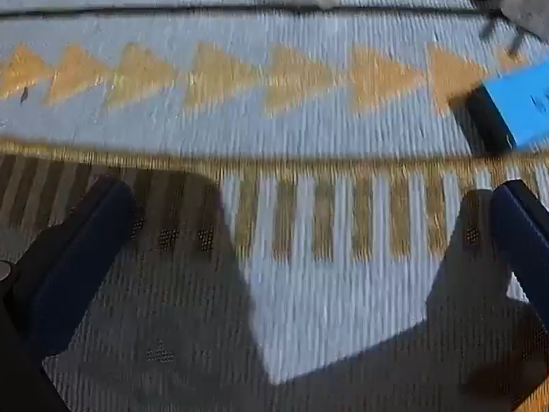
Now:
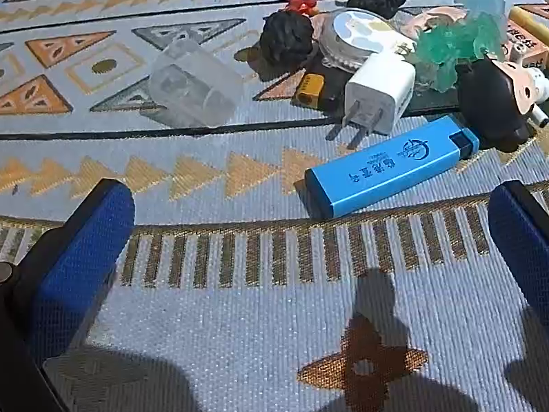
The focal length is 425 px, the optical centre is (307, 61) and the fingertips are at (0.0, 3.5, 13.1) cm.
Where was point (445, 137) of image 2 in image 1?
out of view
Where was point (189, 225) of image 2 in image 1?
[300, 159]
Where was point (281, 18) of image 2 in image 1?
out of view
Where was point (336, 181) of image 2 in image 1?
[516, 105]
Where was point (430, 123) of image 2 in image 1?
out of view
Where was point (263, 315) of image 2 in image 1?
[415, 308]
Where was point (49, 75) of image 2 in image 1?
out of view
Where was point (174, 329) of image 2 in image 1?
[284, 327]
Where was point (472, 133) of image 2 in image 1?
out of view
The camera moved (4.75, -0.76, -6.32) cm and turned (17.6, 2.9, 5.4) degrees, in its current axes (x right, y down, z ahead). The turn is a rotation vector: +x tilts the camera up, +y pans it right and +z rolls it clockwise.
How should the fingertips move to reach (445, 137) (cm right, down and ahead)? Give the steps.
Same point in image 1: out of view, so can't triangulate
Depth ≈ 19.0 cm
Right of the camera ≈ 6.5 cm
Down from the camera ≈ 3.6 cm
Offset = (right, down, depth) − fingertips = (6.5, 3.6, 19.0) − (0.0, 3.5, 13.1) = (6.5, 0.1, 5.9) cm
Between the fingers? no
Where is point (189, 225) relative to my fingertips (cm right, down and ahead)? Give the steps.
Same point in image 1: (300, 159)
Lens distortion: too large to triangulate
Depth ≈ 16.9 cm
Right of the camera ≈ -5.1 cm
Down from the camera ≈ 7.1 cm
Offset = (right, down, depth) − fingertips = (-5.1, 7.1, 16.9) − (0.0, 3.5, 13.1) = (-5.1, 3.6, 3.8) cm
Between the fingers? no
